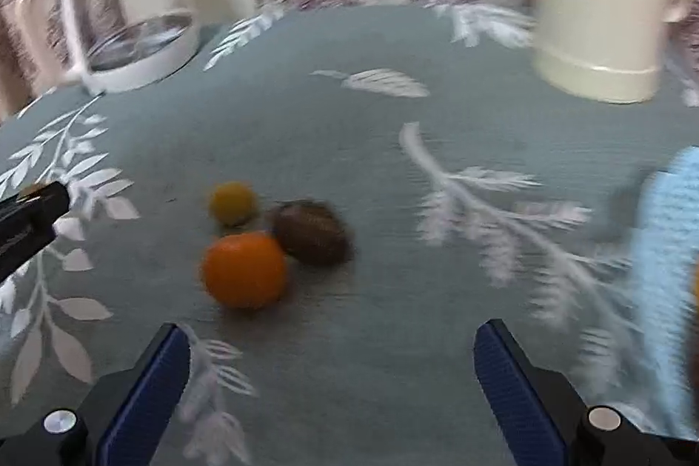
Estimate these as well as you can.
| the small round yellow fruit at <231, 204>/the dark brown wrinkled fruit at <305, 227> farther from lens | the small round yellow fruit |
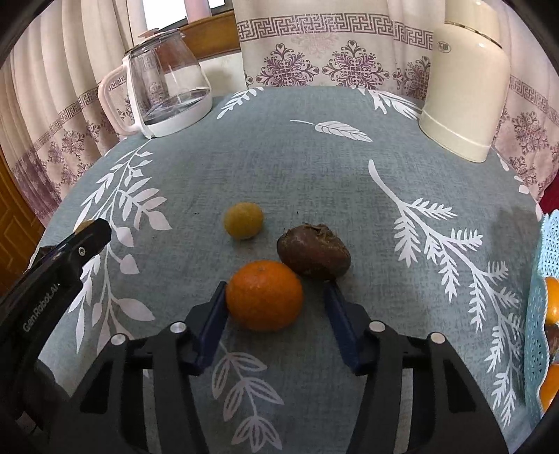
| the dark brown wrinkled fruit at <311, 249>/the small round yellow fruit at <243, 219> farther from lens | the small round yellow fruit |
